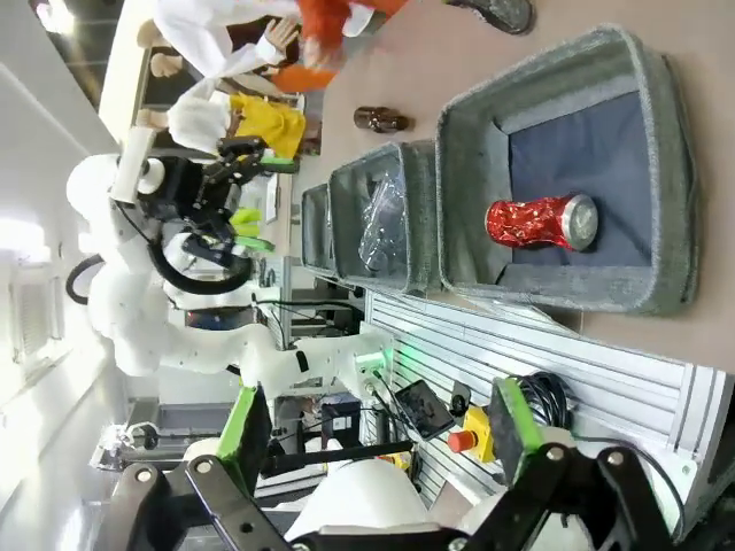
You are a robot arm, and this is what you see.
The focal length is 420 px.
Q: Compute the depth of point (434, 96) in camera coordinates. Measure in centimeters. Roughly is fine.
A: 64 centimeters
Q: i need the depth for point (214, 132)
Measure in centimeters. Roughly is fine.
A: 226 centimeters
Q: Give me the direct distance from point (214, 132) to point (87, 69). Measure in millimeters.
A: 3092 millimeters
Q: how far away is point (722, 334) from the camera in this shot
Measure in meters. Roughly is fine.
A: 0.24 meters
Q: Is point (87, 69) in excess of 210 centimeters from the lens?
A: yes
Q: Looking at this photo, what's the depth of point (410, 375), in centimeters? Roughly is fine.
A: 101 centimeters
